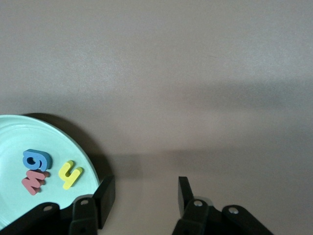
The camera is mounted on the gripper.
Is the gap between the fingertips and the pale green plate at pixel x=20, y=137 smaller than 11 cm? no
